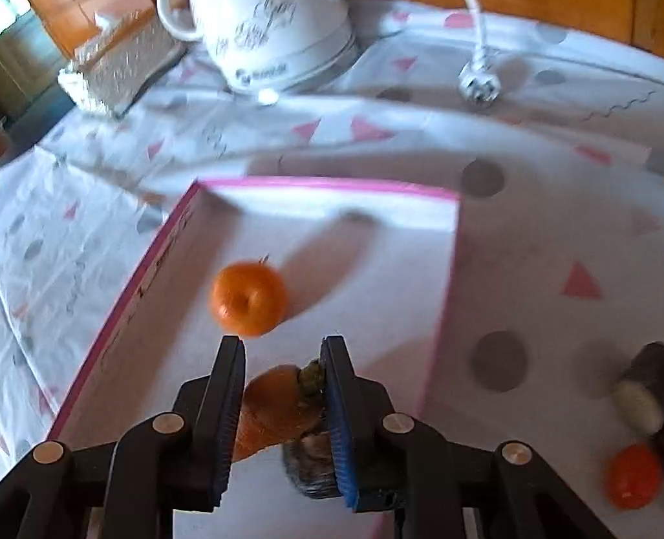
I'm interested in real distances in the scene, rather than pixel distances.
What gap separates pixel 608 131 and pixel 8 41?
447.4 cm

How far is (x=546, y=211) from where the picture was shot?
213mm

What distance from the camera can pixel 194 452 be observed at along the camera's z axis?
71mm

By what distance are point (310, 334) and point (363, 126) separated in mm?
154

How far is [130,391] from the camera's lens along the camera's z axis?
216 mm

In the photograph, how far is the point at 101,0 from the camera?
0.635 metres

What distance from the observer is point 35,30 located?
2.558 meters

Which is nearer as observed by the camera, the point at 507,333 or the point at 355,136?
the point at 507,333

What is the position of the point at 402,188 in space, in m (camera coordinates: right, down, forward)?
(0.040, -0.044, 0.216)

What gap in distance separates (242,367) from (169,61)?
0.558m

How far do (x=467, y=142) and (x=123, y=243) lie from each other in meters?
0.281

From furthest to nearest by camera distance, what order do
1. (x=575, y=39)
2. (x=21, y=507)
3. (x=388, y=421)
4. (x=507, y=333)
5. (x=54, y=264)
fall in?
(x=54, y=264), (x=575, y=39), (x=507, y=333), (x=388, y=421), (x=21, y=507)

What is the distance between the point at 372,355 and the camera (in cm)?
19.5

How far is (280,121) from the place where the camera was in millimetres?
329

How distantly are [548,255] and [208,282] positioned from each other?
0.208m

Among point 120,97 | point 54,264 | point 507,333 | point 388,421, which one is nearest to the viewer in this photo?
point 388,421

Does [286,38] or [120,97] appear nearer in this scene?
[286,38]

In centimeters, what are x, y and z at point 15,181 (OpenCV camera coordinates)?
(-51.0, -13.6, 48.2)

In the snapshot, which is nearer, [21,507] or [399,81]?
[21,507]

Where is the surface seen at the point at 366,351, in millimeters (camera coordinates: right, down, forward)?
(18, 41, 197)

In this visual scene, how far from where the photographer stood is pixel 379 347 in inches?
7.75

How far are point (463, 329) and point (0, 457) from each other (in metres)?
0.390

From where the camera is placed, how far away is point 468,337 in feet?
0.620
